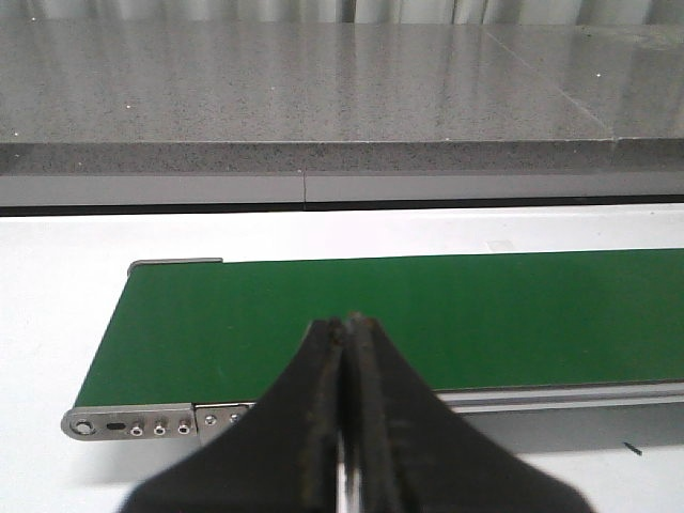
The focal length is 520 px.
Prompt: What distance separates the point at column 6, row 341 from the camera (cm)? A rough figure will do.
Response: Its depth is about 47 centimetres.

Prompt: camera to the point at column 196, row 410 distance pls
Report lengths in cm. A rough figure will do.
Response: Depth: 34 centimetres.

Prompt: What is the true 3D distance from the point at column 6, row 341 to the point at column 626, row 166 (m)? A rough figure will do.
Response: roughly 0.70 metres

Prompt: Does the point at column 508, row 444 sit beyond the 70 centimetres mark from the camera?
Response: no

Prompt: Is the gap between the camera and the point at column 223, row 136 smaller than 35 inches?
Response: yes

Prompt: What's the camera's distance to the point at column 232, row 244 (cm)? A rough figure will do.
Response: Roughly 60 centimetres from the viewpoint.

